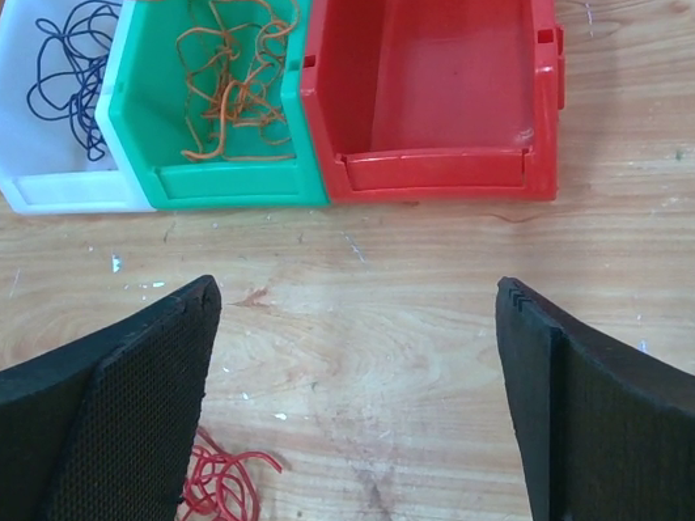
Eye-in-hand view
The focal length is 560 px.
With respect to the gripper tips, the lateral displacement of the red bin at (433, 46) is 4 cm right.
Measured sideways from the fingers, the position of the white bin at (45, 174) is 22 cm left.
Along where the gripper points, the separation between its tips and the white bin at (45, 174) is 18 cm.
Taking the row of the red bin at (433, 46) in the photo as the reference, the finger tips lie below it.
